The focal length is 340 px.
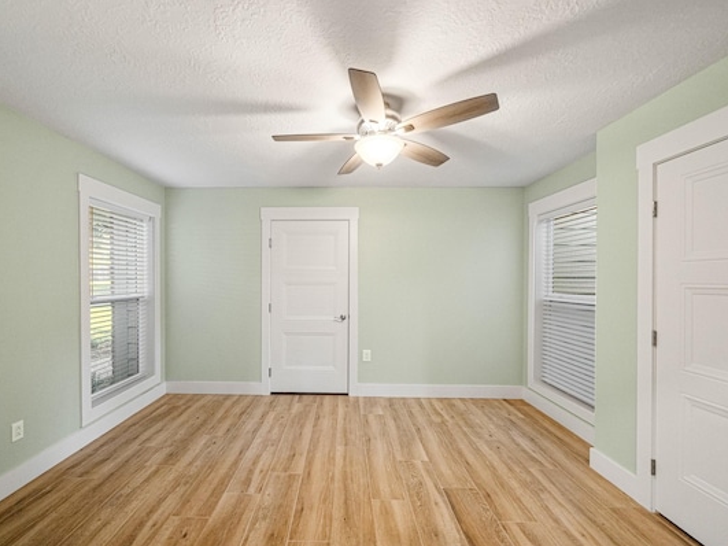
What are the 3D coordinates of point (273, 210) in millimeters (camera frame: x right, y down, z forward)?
(-1020, -685, 3748)

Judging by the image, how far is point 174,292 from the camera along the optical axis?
3687 mm

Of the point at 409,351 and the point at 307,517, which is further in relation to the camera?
the point at 409,351

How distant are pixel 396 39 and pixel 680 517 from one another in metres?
2.71

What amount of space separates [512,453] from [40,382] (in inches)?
130

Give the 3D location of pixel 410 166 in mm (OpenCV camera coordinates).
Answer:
(396, -951, 3172)

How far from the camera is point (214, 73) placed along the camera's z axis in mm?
1627

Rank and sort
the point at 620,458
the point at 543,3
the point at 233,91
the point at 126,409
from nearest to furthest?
the point at 543,3 < the point at 233,91 < the point at 620,458 < the point at 126,409

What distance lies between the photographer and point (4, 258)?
183 cm

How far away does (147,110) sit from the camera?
1952 mm

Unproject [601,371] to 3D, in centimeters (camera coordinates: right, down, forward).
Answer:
(157, 66, 245)

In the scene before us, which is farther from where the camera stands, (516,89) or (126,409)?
(126,409)

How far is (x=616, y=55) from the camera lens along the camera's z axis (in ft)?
5.46

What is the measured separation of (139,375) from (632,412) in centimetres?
407

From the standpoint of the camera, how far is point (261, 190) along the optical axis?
12.3ft

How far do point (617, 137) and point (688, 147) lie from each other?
0.52m

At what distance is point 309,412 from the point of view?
3.27 meters

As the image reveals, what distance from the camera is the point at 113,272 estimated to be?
9.57ft

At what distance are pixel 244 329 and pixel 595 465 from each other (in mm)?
3232

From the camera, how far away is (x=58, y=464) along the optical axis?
2.15 meters

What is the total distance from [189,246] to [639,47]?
12.5 ft

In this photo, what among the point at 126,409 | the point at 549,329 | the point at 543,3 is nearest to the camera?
the point at 543,3

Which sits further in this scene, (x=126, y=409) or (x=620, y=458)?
(x=126, y=409)
